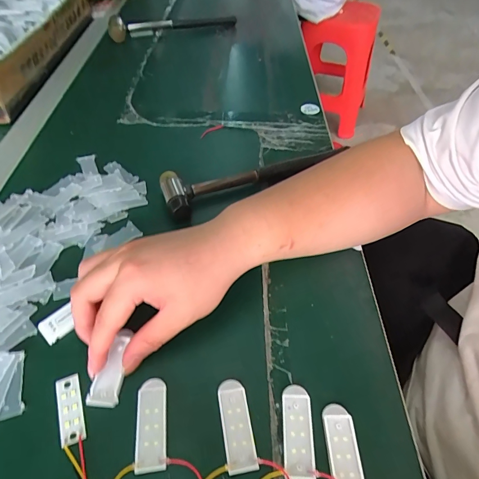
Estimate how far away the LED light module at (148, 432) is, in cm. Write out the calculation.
Edges: (151, 378), (150, 472)
True size across the line of sight: about 6.6 cm
Size in pixels = sqrt((151 - 150)^2 + (472 - 378)^2) = 94 px
Focal length: about 340 px
Distance = focal length * true size / size in pixels = 340 * 6.6 / 94 = 23.9 cm
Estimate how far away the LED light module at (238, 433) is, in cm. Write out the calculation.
Edges: (227, 380), (244, 473)
True size across the line of sight: about 6.7 cm
Size in pixels = sqrt((244 - 227)^2 + (473 - 380)^2) = 95 px
Distance = focal length * true size / size in pixels = 340 * 6.7 / 95 = 24.0 cm
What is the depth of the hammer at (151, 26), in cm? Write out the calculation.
Edges: (107, 25), (233, 26)
True size across the line of sight: about 26.2 cm
Size in pixels = sqrt((233 - 107)^2 + (26 - 25)^2) = 126 px
Distance = focal length * true size / size in pixels = 340 * 26.2 / 126 = 70.7 cm
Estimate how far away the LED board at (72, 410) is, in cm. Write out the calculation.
Edges: (67, 376), (74, 444)
True size across the line of sight: about 4.9 cm
Size in pixels = sqrt((74 - 67)^2 + (444 - 376)^2) = 68 px
Distance = focal length * true size / size in pixels = 340 * 4.9 / 68 = 24.5 cm
